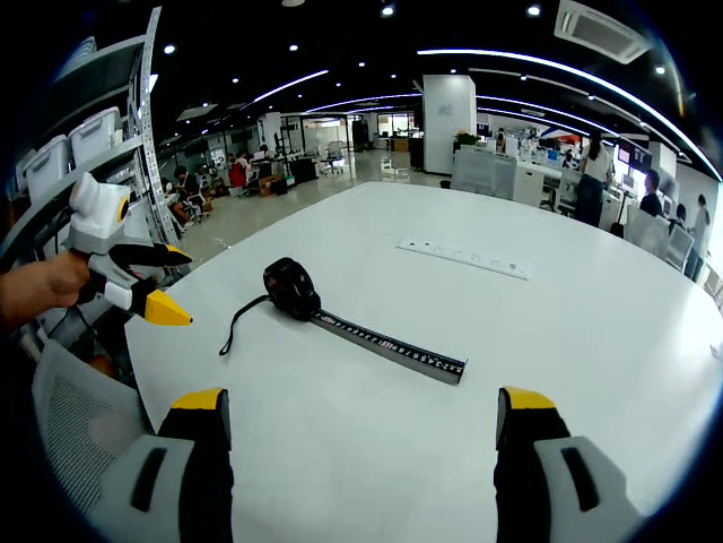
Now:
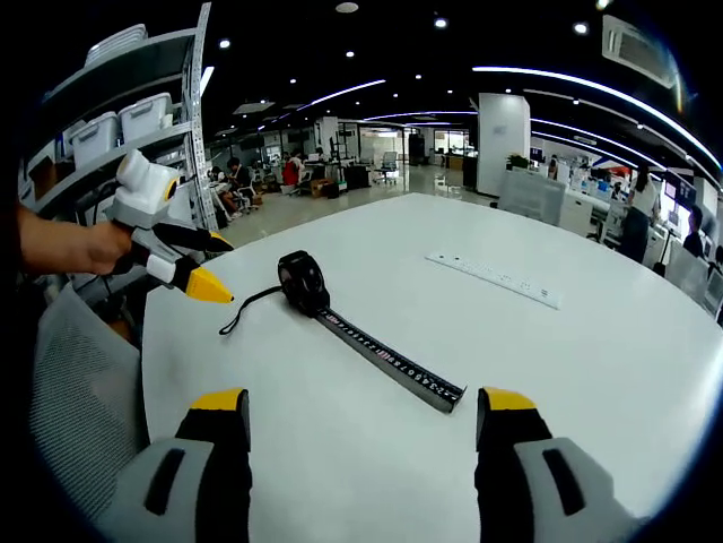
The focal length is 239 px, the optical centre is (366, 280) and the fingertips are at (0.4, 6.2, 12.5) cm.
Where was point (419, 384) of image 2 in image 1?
[425, 364]
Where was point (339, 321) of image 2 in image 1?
[335, 321]
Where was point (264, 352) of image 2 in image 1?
[264, 363]
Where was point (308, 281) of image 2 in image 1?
[300, 287]
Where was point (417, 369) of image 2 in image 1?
[421, 352]
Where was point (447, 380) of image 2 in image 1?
[450, 356]
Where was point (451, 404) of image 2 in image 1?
[458, 376]
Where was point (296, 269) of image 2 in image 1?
[285, 277]
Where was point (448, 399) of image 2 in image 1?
[454, 372]
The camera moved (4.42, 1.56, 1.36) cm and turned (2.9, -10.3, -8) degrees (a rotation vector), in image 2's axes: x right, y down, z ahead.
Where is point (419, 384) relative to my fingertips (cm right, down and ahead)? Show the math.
Match in image 1: (425, 364)
Lens distortion: small
Without the rotation = (425, 364) rotated by (-2.9, 10.3, 8) degrees = (460, 395)
Shift in x = 460 - 419 = 41 px
Pixels from centre = 460 - 366 = 94 px
Depth = (focal length * move right - pixels from centre * move ahead) / shift = (239 * 4.42 - 94 * 1.36) / 41 = (1056.38 - 127.84) / 41 = 928.54 / 41 = 22.6 cm
Right of the camera ≈ 5.5 cm
Down from the camera ≈ 10.7 cm
Offset = (right, down, depth) - fingertips = (5.5, 10.7, 22.6) - (0.4, 6.2, 12.5) = (5.1, 4.5, 10.1) cm
Between the fingers? no
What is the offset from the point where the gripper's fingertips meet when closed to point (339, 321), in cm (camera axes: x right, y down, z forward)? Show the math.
Match in image 1: (335, 321)
Lens distortion: small
Without the rotation = (335, 321) rotated by (-2.9, 10.3, 8) degrees = (372, 331)
Shift in x = 372 - 339 = 33 px
Pixels from centre = 372 - 366 = 6 px
Depth = (focal length * move right - pixels from centre * move ahead) / shift = (239 * 4.42 - 6 * 1.36) / 33 = (1056.38 - 8.16) / 33 = 1048.22 / 33 = 31.8 cm
Right of the camera = (x - centre x) * depth / focal length = (339 - 366) * 31.8 / 239 = -3.6 cm
Down from the camera = (y - centre y) * depth / focal length = (321 - 280) * 31.8 / 239 = 5.5 cm
Offset = (right, down, depth) - fingertips = (-3.6, 5.5, 31.8) - (0.4, 6.2, 12.5) = (-4.0, -0.7, 19.3) cm
Between the fingers? no
